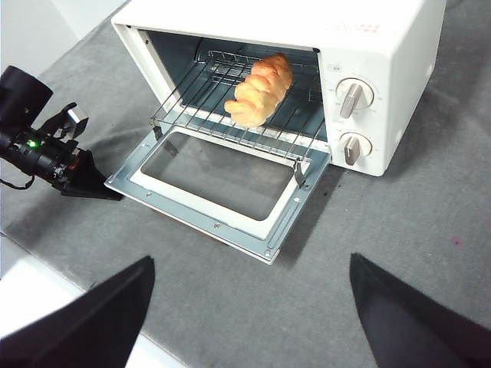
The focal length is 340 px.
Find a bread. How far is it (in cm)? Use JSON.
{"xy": [259, 93], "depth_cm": 41.9}
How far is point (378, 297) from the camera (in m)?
0.098
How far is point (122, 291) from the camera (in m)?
0.096
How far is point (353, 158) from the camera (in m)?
0.390
